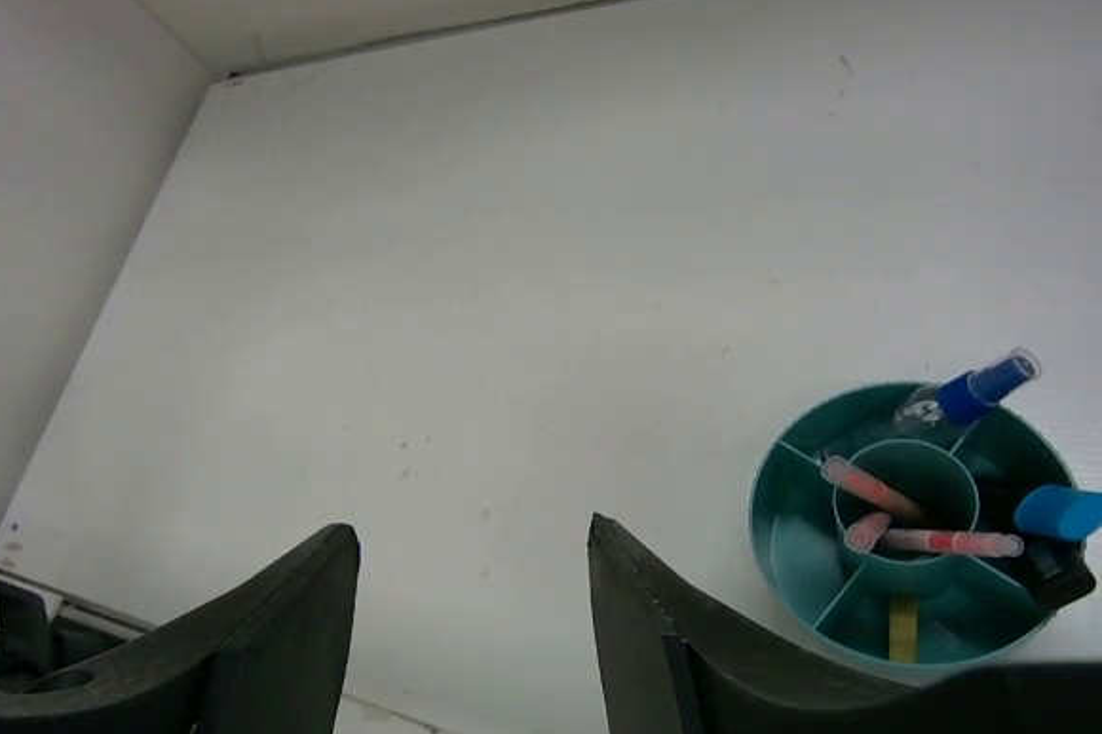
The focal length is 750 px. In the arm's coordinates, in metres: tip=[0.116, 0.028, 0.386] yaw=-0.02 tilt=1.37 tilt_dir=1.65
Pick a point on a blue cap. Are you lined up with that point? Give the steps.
Blue cap: pixel (1061, 512)
Where the gripper would land if lowered vertically: (759, 724)
Gap right in the image ≈ 0.156 m
Gap up in the image ≈ 0.067 m
Image right, in the arm's axes = (cos(yaw), sin(yaw)) = (cos(-0.02), sin(-0.02)) = (1.000, -0.020)
Image up, in the arm's axes = (-sin(yaw), cos(yaw)) = (0.020, 1.000)
Move = gap right × image right + gap up × image up = 0.156 × (1.000, -0.020) + 0.067 × (0.020, 1.000) = (0.157, 0.064) m
Target = tip + move = (0.116, 0.028) + (0.157, 0.064) = (0.273, 0.092) m
Distance to move = √(0.157² + 0.064²) = 0.170 m
Lined up (within 0.02 m)? 0.170 ≥ 0.02, so no
